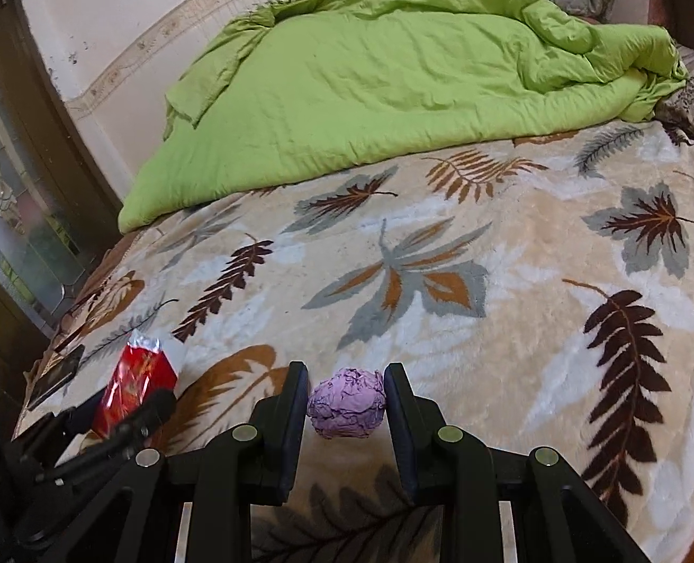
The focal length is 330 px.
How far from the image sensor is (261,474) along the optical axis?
68mm

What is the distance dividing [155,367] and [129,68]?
115.8 centimetres

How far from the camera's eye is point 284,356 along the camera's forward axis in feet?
0.803

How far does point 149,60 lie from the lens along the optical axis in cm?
73.8

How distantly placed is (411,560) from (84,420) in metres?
0.221

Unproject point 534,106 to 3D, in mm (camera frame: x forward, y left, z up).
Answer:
(383, -285, 268)

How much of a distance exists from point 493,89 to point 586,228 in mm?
367

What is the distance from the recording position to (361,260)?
11.99 inches

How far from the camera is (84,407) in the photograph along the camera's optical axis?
0.160 m

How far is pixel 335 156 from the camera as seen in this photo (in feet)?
1.596

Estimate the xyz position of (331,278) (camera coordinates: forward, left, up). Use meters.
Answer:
(0.302, 0.015, 0.002)

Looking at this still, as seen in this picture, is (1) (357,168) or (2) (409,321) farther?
(1) (357,168)

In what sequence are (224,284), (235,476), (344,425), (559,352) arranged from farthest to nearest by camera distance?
(224,284) → (559,352) → (344,425) → (235,476)

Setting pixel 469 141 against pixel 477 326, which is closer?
pixel 477 326

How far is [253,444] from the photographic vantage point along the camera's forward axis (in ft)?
0.242

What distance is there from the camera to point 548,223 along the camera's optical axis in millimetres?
244

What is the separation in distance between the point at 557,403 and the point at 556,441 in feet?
0.073

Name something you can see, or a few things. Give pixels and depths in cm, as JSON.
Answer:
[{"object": "crumpled purple paper ball", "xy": [347, 404], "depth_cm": 11.2}, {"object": "red pack", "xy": [135, 382], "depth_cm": 17.0}]
